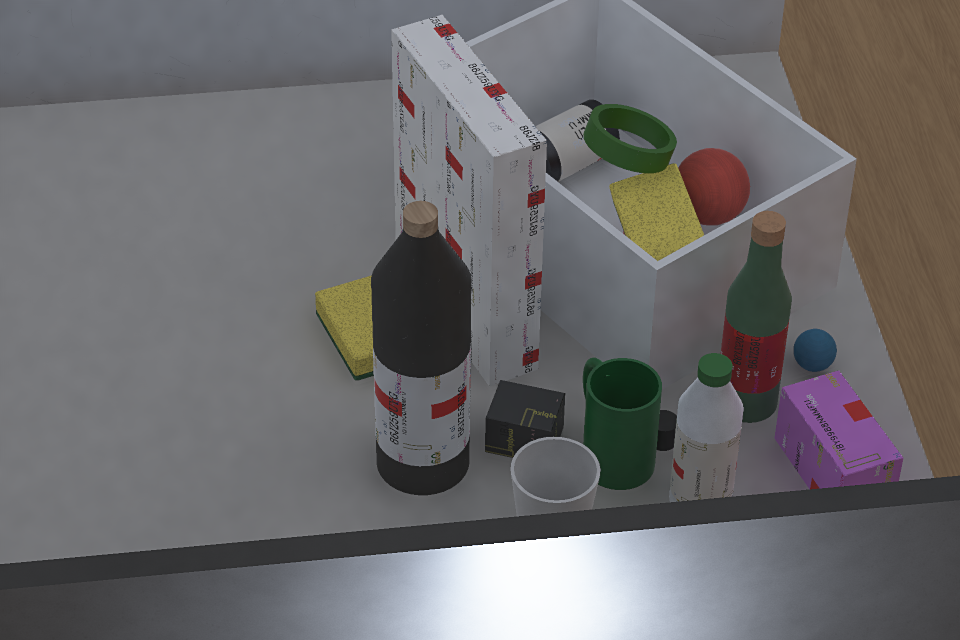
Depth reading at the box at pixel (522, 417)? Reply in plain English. Approximately 218 cm.
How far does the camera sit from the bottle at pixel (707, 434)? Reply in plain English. It's about 207 cm away.
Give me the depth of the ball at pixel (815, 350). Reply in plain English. Around 227 cm.
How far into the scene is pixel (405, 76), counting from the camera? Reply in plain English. It's about 222 cm away.
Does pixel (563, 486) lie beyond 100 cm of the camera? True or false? True.
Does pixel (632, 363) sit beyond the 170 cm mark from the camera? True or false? True.
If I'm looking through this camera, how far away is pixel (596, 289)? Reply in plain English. 225 cm.
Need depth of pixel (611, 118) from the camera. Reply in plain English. Maybe 237 cm.
